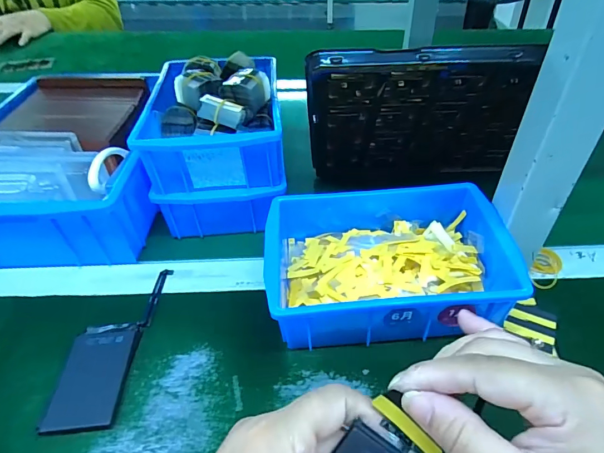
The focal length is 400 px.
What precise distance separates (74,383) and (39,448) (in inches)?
1.70

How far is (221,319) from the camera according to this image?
0.36 metres

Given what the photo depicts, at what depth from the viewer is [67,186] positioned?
42.0 centimetres

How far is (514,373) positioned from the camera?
151 mm

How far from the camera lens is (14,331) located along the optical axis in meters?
0.36

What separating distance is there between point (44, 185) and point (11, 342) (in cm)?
15.0

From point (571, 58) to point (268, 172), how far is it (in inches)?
10.05

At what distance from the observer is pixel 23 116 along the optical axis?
0.93 metres

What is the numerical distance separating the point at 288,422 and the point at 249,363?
162 mm

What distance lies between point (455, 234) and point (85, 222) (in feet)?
1.14

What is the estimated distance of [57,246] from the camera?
39.3 cm

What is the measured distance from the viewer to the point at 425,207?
1.268 ft

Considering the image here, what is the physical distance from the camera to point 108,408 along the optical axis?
29.6 cm

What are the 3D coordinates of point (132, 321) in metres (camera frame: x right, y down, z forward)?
(-0.145, 0.082, 0.356)

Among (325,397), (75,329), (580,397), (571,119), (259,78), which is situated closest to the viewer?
(580,397)

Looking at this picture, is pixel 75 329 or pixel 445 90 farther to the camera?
pixel 75 329

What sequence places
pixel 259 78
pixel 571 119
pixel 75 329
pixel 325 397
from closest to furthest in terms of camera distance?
1. pixel 325 397
2. pixel 571 119
3. pixel 75 329
4. pixel 259 78

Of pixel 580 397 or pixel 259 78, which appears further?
pixel 259 78

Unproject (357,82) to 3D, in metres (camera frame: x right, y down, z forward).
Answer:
(0.045, -0.114, 0.310)

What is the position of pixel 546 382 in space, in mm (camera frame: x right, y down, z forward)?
(93, 59, 144)

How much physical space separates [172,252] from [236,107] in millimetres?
171

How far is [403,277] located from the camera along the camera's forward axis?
1.108 feet

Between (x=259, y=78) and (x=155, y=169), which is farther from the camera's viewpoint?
(x=259, y=78)
